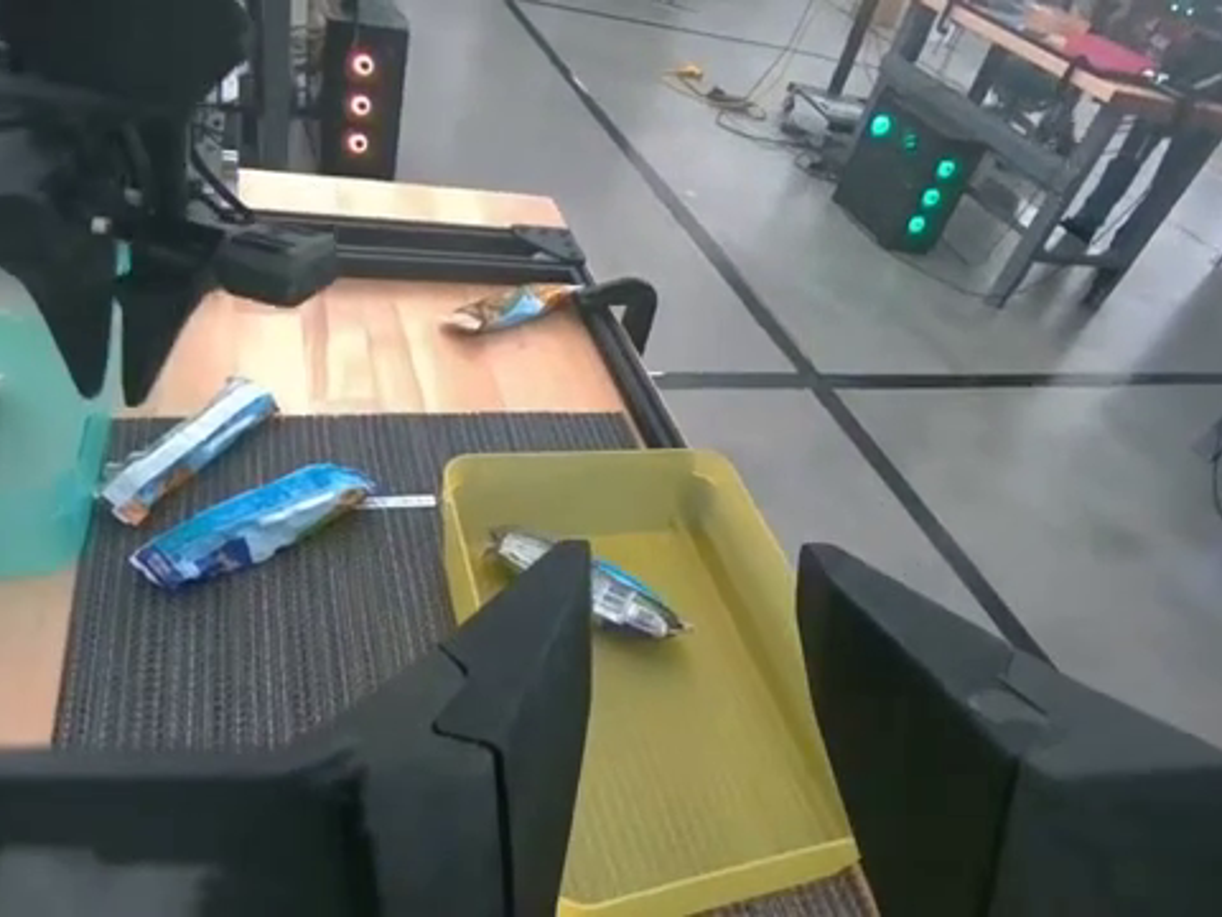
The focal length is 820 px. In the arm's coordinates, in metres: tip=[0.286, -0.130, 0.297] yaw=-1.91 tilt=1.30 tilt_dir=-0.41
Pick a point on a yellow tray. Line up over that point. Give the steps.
Yellow tray: pixel (709, 829)
Where the gripper would land: below the image
Error right in the image: about 0.110 m
Error up in the image: about 0.143 m
Image right, in the arm's axes = (cos(yaw), sin(yaw)) = (cos(-1.91), sin(-1.91)) = (-0.333, -0.943)
Image up, in the arm's axes = (-sin(yaw), cos(yaw)) = (0.943, -0.333)
Move = error right * image right + error up * image up = 0.110 * (-0.333, -0.943) + 0.143 * (0.943, -0.333) = (0.098, -0.151) m
New position = tip + move = (0.286, -0.130) + (0.098, -0.151) = (0.384, -0.281) m
Distance to move = sqrt(0.098^2 + (-0.151)^2) = 0.180 m
Lined up before the move (within 0.02 m)? 0.180 >= 0.02, so no
